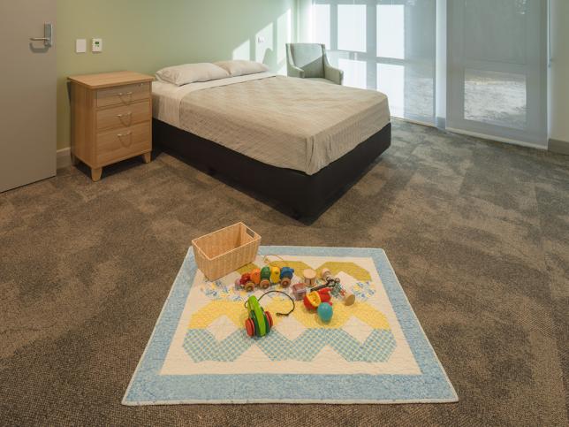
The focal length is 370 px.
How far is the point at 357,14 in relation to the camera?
5.07 m

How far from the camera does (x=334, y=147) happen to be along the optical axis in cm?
260

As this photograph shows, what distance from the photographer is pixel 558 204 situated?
2828mm

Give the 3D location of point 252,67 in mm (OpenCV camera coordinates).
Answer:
(-373, -1687, 4309)

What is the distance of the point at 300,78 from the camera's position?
4590 millimetres

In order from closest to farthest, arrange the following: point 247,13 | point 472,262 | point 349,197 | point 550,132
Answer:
point 472,262
point 349,197
point 550,132
point 247,13

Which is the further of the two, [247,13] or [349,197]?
[247,13]

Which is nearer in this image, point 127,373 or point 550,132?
point 127,373

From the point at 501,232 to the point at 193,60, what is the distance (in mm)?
3523

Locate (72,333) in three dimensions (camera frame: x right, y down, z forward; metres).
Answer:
(-0.92, 0.52, 1.62)

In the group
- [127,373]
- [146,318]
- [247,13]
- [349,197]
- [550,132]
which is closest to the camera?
[127,373]

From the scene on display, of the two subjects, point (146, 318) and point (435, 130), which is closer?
point (146, 318)

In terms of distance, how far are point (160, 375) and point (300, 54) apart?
14.8ft

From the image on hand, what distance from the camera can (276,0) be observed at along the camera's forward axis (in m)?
5.15

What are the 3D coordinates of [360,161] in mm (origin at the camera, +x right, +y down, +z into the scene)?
(627, -428, 3057)

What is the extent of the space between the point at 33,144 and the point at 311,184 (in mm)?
2235

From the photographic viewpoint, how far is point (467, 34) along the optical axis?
418cm

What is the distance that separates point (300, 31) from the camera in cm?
575

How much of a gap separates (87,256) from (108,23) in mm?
2288

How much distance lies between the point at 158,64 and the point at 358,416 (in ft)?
12.2

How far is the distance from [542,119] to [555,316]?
301cm

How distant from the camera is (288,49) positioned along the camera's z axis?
4910 mm

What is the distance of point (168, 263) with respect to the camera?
2.11 meters
